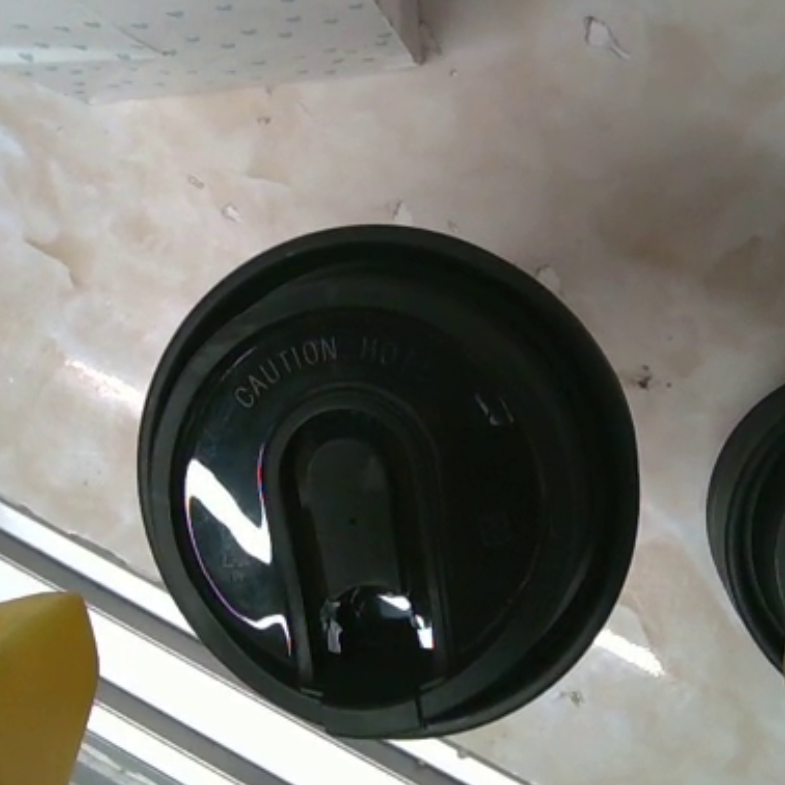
pixel of the takeout coffee = <389, 478>
